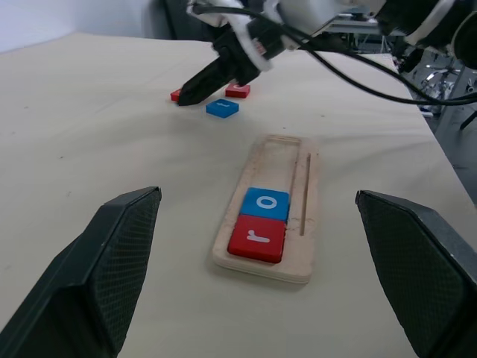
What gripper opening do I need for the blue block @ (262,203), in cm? Close to 3.3cm.
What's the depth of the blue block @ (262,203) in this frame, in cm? It's 21.7cm away.
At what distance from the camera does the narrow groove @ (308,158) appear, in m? The narrow groove @ (308,158) sits about 0.288m away.
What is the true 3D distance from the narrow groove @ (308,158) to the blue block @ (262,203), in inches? I get 3.7in.
